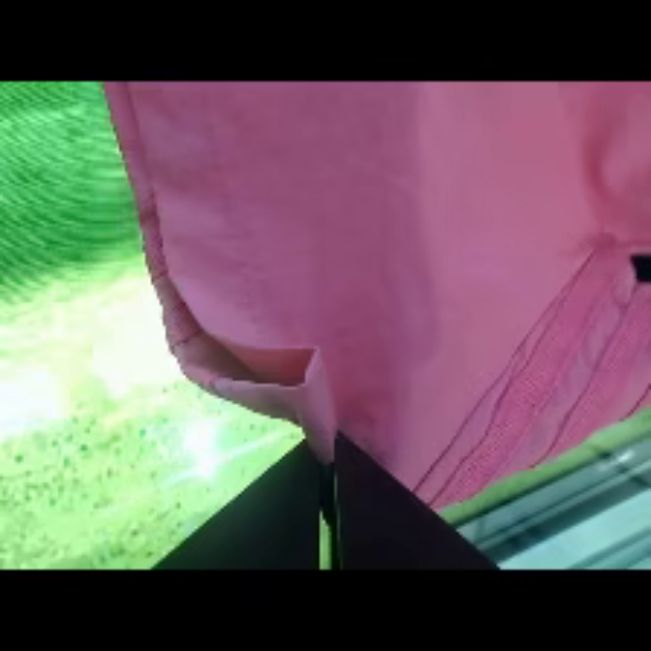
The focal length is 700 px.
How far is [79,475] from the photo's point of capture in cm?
22.0

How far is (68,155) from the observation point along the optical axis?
0.656ft

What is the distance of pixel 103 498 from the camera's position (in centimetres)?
22.3

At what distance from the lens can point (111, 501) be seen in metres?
0.224

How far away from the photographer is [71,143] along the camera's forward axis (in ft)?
0.653
